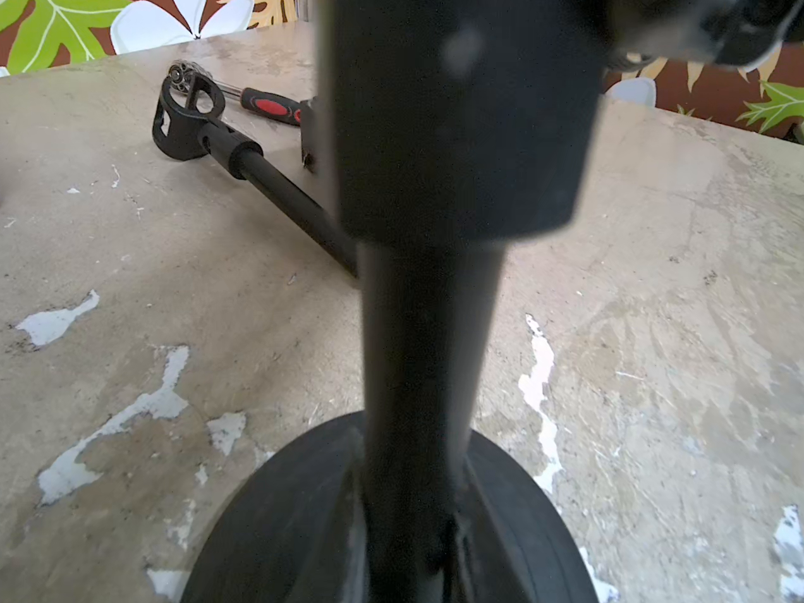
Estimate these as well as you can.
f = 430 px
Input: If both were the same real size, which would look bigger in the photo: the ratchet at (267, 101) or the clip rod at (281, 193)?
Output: the clip rod
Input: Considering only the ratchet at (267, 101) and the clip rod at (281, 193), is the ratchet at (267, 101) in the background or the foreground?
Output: the background
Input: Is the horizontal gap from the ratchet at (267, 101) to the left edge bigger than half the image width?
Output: no
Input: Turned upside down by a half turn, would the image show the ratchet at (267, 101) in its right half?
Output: yes
